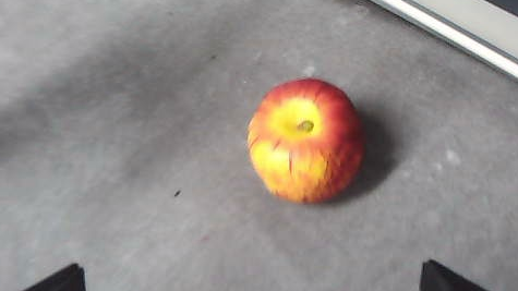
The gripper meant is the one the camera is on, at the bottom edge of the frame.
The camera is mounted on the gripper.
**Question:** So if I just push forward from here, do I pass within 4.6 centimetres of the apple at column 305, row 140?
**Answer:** yes

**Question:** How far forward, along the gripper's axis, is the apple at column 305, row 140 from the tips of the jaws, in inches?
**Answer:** 6.3 inches

